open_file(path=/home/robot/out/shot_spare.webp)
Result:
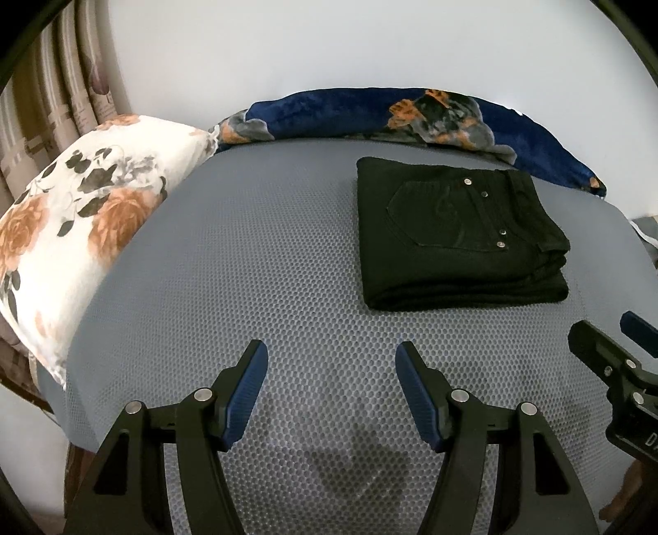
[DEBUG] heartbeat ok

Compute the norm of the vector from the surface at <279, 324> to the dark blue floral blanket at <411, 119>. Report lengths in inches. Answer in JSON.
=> {"value_in": 17.5}
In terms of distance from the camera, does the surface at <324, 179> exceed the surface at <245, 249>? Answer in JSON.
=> {"value": true}
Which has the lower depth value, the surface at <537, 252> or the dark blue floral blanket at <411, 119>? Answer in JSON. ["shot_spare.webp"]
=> {"value": "surface at <537, 252>"}
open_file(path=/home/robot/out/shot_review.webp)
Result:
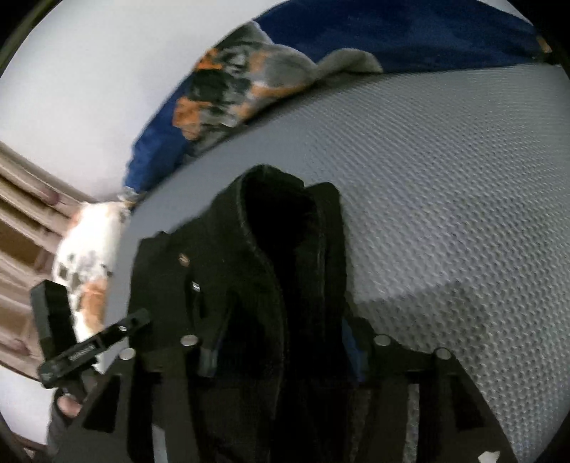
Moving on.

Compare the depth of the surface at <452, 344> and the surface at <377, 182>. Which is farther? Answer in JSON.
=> {"value": "surface at <377, 182>"}
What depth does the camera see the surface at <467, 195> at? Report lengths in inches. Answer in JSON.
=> {"value_in": 3.6}
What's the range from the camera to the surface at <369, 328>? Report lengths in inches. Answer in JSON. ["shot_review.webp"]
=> {"value_in": 3.5}
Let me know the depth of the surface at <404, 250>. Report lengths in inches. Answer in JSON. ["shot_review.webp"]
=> {"value_in": 4.1}
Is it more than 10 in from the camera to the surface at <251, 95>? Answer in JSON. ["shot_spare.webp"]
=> {"value": true}
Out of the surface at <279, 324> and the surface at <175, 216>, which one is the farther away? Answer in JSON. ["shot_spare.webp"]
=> {"value": "surface at <175, 216>"}
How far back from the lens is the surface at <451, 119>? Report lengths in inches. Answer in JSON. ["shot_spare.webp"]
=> {"value_in": 15.2}
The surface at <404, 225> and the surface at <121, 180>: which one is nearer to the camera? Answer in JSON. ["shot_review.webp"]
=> {"value": "surface at <404, 225>"}
